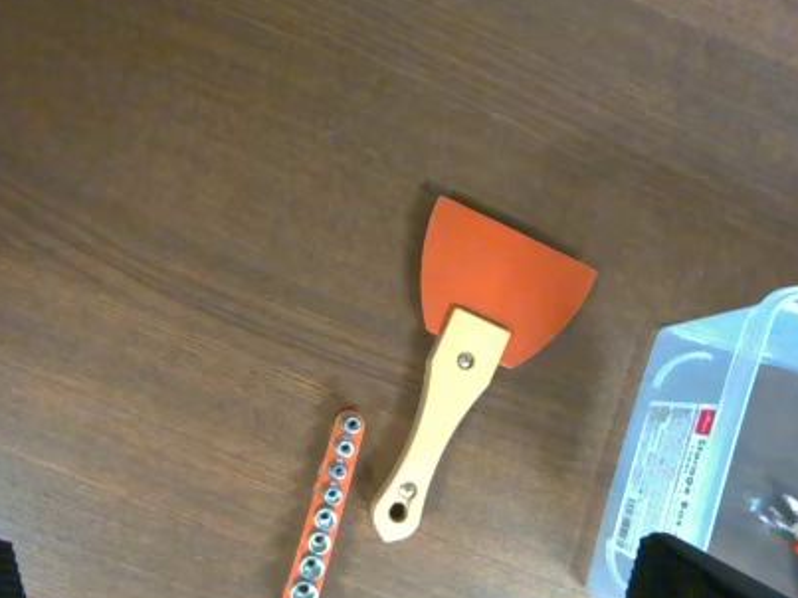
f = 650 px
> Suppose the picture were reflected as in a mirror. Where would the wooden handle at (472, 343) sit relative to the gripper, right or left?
left
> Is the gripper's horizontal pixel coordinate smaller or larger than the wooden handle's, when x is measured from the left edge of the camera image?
smaller
